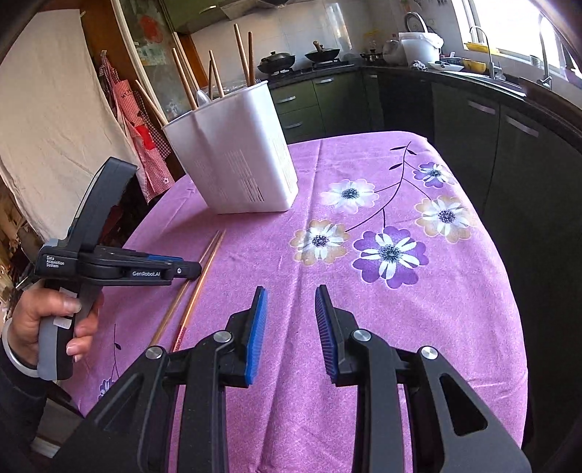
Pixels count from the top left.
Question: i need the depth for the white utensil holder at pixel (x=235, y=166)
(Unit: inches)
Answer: 10.0

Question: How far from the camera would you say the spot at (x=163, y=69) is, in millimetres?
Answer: 1021

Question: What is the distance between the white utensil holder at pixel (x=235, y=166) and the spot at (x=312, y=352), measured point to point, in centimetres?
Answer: 21.3

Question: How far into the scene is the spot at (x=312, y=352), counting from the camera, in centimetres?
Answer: 15.3

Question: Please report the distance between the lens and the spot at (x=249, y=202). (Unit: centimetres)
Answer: 29.4

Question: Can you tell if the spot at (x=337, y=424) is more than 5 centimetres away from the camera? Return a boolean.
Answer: true

